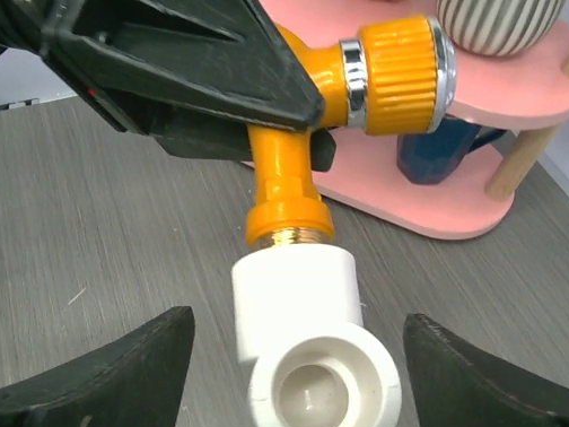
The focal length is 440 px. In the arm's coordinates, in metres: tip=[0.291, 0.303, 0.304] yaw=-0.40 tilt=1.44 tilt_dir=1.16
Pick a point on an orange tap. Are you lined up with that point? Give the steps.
Orange tap: at (378, 79)
Spot straight below the gripper: (295, 324)
Error right in the image ≈ 0.022 m
Error up in the image ≈ 0.061 m
Image right, in the arm's axes = (cos(yaw), sin(yaw)) = (cos(-0.40), sin(-0.40)) = (0.921, -0.389)
Image up, in the arm's axes = (-sin(yaw), cos(yaw)) = (0.389, 0.921)
Move = error right × image right + error up × image up = 0.022 × (0.921, -0.389) + 0.061 × (0.389, 0.921) = (0.044, 0.048) m
Goal = tip + move = (0.291, 0.303) + (0.044, 0.048) = (0.335, 0.351) m
Distance to move = √(0.044² + 0.048²) = 0.065 m
Lined up (within 0.02 m)? 0.065 ≥ 0.02, so no
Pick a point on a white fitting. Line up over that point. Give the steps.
White fitting: at (323, 392)
Spot straight below the gripper: (295, 324)
Error right in the image ≈ 0.006 m
Error up in the image ≈ -0.030 m
Image right, in the arm's axes = (cos(yaw), sin(yaw)) = (cos(-0.40), sin(-0.40)) = (0.921, -0.389)
Image up, in the arm's axes = (-sin(yaw), cos(yaw)) = (0.389, 0.921)
Move = error right × image right + error up × image up = 0.006 × (0.921, -0.389) + (-0.030) × (0.389, 0.921) = (-0.006, -0.030) m
Goal = tip + move = (0.291, 0.303) + (-0.006, -0.030) = (0.285, 0.273) m
Distance to move = √((-0.006)² + (-0.030)²) = 0.031 m
Lined up already (within 0.02 m)? 0.031 ≥ 0.02, so no
